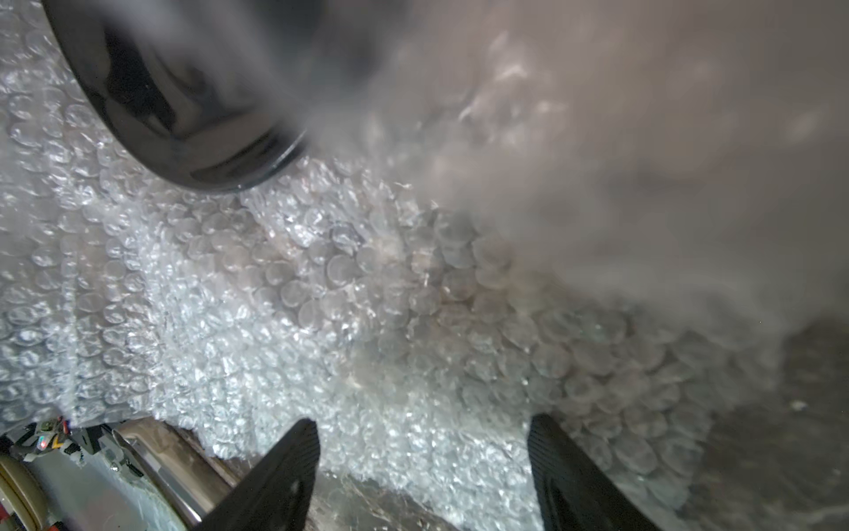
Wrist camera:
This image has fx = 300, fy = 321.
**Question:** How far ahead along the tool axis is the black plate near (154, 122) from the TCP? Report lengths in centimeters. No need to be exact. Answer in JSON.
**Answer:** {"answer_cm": 5}

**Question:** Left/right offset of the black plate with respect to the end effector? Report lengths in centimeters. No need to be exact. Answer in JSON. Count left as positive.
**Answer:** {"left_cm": 10}

